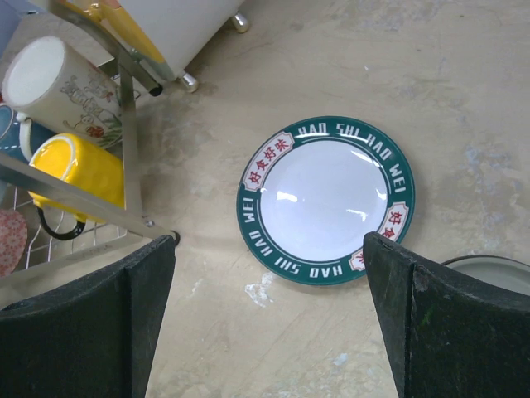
Measuring sideways from the grey plate seen at (508, 274), which edge of the frame, right or left, could a ruler reach only in the longest distance?
1) left 2) right
1
Turning the image 90 degrees counterclockwise, in which half would the yellow cup seen at (67, 157) land, bottom or top?
1) top 2) bottom
2
